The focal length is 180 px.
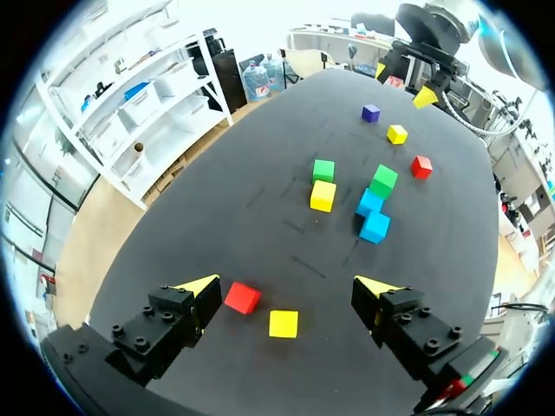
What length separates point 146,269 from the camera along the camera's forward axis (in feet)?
0.792

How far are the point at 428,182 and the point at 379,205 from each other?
0.160m

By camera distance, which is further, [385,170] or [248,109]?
[248,109]

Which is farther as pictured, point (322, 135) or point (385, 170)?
point (322, 135)

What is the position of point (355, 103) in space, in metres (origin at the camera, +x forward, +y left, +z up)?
(0.396, -0.185, 0.286)

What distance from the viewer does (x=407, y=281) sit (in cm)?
20.1

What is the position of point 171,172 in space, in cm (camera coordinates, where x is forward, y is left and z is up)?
(131.1, 97.6, 33.1)

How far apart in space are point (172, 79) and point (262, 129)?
46.81 inches

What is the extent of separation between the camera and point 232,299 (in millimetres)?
190

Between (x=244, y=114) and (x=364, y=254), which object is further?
(x=244, y=114)

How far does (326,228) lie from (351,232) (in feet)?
0.120

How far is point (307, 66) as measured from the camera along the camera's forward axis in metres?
1.172

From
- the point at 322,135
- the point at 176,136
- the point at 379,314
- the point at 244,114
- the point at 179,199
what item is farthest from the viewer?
the point at 244,114

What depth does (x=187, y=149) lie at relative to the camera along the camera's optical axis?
1489 millimetres

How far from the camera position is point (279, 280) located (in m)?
0.225

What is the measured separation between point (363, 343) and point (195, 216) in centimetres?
31.7

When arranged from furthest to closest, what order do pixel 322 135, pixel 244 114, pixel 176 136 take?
1. pixel 244 114
2. pixel 176 136
3. pixel 322 135

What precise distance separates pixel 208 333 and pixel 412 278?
29.5 cm

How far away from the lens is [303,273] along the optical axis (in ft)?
0.742

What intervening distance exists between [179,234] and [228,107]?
1.756m

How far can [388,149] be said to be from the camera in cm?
31.1

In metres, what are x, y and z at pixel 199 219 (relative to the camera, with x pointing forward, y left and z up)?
(0.277, 0.143, -0.013)

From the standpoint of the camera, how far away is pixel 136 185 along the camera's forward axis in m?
1.090
